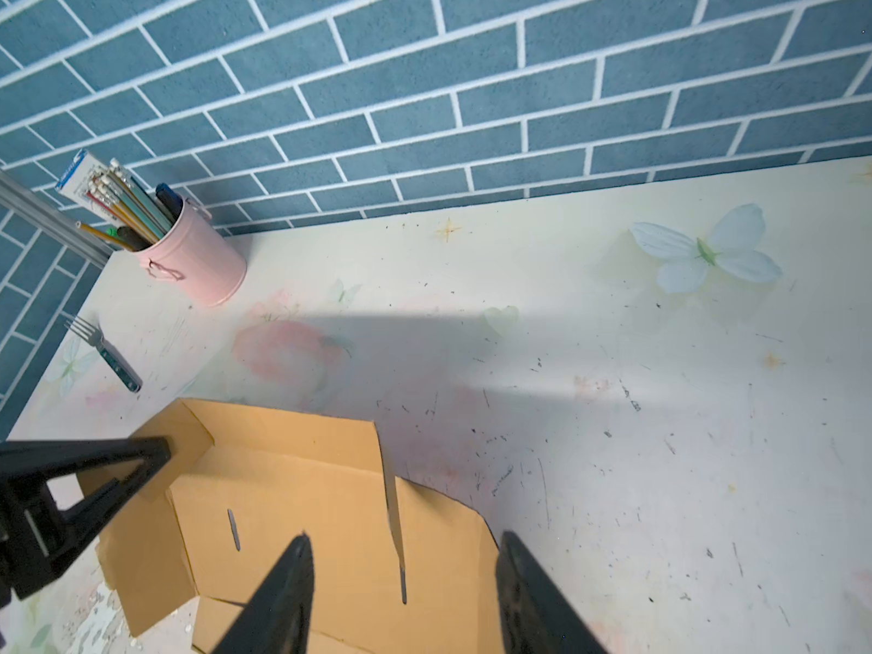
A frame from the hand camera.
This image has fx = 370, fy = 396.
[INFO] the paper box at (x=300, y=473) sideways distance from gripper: 7 cm to the left.
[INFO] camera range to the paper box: 26 cm.
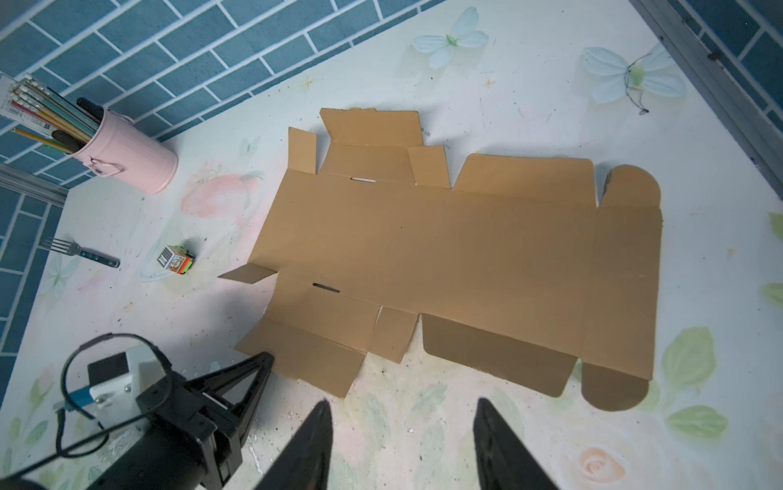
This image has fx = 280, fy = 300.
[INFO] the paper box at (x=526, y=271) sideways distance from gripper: 14 cm to the right.
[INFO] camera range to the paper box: 29 cm.
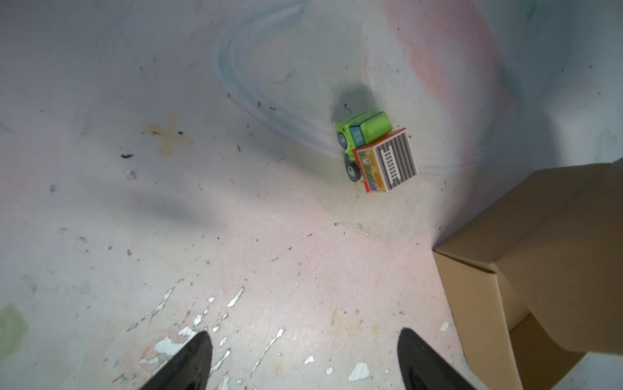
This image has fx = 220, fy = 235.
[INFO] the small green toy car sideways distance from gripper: 4 cm to the right.
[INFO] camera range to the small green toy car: 14 cm.
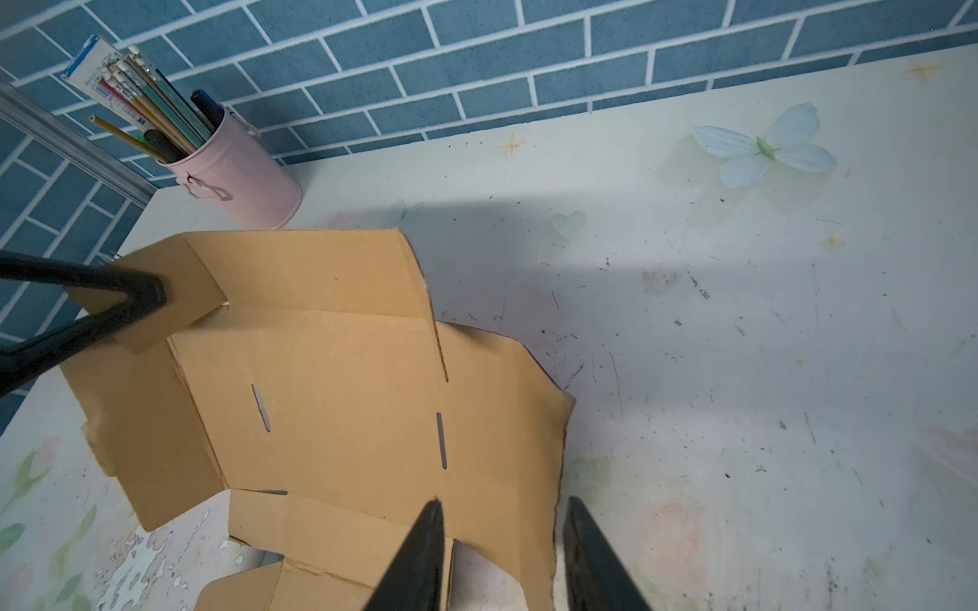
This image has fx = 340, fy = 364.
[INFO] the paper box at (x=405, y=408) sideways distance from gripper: 5 cm to the left.
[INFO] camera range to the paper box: 20 cm.
